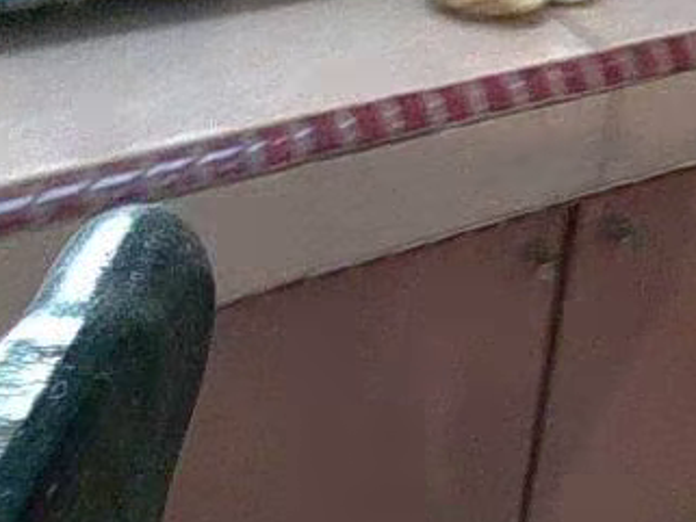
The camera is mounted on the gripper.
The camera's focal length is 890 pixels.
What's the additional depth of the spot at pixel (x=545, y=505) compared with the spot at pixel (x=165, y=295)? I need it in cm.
67.3

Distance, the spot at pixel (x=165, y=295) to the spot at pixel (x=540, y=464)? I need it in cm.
66.2

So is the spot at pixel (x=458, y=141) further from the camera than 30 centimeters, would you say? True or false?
true

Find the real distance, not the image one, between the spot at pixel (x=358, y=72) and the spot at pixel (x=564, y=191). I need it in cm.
12.0

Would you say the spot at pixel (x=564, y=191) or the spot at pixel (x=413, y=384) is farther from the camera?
spot at pixel (x=413, y=384)

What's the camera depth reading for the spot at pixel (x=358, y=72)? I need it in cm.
37.0

